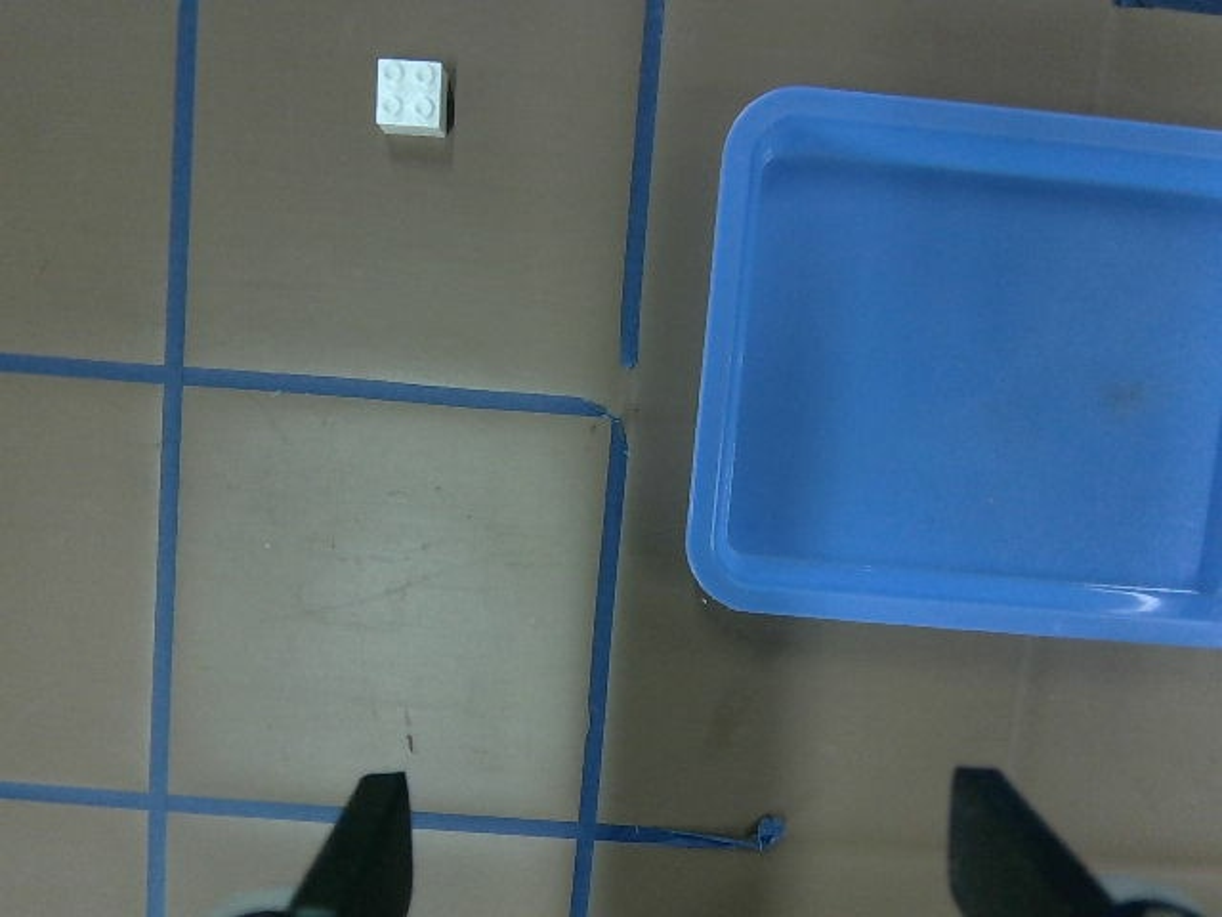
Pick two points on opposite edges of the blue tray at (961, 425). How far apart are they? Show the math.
Physical size ≈ 26.4 cm
Edge pixels: (951, 627), (992, 107)
Size in the image = √((992 − 951)² + (627 − 107)²) = 522 px
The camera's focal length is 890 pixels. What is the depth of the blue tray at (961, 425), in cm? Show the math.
Depth = focal length × physical size / size in the image = 890 × 26.4 / 522 = 45.0 cm
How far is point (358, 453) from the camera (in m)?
0.478
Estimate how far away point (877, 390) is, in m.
0.480
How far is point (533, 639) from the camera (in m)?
0.489
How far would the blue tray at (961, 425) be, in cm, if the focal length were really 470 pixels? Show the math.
Depth = focal length × physical size / size in the image = 470 × 26.4 / 522 = 23.8 cm
